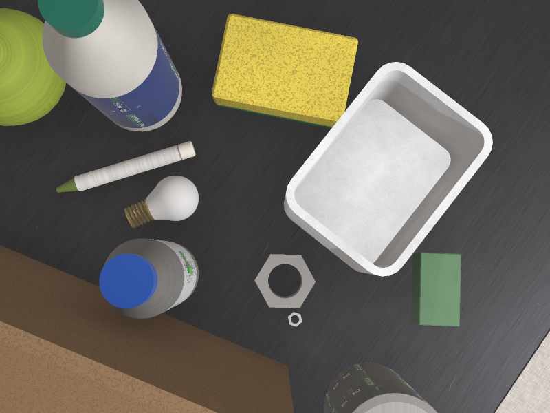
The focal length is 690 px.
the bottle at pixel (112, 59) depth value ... 38.2cm
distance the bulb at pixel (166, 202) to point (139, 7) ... 14.8cm
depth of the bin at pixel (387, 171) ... 52.6cm
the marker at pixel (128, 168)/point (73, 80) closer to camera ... point (73, 80)
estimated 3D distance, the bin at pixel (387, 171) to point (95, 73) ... 23.7cm
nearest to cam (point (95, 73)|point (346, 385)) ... point (95, 73)
